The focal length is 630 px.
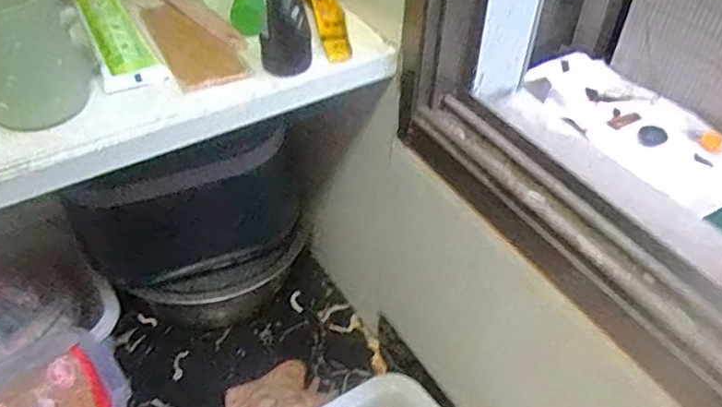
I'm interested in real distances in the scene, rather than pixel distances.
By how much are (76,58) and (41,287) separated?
14.32 inches

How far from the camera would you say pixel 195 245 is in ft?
2.42

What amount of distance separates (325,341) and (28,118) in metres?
0.53

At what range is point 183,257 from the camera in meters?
0.74

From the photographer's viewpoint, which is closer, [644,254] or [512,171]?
[644,254]

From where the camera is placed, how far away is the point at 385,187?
0.90 metres

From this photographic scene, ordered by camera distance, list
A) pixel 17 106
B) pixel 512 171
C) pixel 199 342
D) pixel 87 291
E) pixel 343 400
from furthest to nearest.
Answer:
1. pixel 199 342
2. pixel 87 291
3. pixel 343 400
4. pixel 512 171
5. pixel 17 106

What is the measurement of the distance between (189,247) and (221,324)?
0.542 feet

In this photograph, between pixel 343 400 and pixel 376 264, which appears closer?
pixel 343 400

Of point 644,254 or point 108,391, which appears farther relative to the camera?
point 108,391

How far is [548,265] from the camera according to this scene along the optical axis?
1.804 feet

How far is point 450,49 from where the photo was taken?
582 millimetres

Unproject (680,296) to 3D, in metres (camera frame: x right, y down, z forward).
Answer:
(0.242, 0.071, 0.478)

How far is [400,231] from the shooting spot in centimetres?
88.9

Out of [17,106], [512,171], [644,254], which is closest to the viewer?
[17,106]

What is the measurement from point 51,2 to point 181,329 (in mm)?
527

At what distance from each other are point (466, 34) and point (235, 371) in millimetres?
552

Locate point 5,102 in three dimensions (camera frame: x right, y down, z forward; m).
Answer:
(-0.242, -0.068, 0.430)

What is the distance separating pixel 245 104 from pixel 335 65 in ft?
0.29

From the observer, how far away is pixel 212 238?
74.8 cm

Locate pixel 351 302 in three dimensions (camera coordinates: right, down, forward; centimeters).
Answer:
(-1.4, 14.5, 92.1)

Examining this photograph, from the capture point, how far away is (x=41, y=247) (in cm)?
71.4

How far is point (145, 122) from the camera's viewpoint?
0.49m
